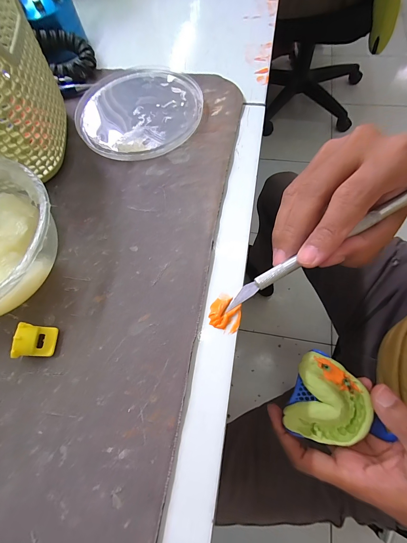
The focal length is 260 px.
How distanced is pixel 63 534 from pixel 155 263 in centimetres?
13.6

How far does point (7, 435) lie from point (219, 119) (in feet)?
0.816

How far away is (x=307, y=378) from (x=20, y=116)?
275mm

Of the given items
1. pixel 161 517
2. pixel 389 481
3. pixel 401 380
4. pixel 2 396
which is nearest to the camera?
pixel 161 517

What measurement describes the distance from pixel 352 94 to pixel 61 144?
5.864 ft

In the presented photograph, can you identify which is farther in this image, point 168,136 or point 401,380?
point 401,380

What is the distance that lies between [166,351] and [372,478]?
0.594 feet

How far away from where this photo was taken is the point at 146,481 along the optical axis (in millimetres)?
122

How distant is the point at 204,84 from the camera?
23.0cm

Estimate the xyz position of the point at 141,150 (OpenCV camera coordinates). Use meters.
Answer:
(-0.047, -0.092, 0.199)

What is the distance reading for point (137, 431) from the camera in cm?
13.0

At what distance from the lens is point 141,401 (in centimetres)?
13.6

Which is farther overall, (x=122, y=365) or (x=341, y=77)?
(x=341, y=77)

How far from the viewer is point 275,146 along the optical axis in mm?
1279

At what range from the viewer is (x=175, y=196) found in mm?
186

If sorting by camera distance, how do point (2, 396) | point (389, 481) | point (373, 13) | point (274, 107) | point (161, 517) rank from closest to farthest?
point (161, 517)
point (2, 396)
point (389, 481)
point (373, 13)
point (274, 107)

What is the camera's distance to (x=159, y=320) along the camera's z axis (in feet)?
0.498

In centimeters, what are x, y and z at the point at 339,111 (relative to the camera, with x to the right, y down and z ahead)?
(60.9, -71.4, 117.1)

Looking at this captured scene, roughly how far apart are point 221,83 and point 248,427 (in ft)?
1.439

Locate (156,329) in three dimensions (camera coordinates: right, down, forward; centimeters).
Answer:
(-2.7, 3.3, 15.0)

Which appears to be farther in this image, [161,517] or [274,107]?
[274,107]

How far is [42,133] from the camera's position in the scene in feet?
0.562

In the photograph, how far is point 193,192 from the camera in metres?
0.186
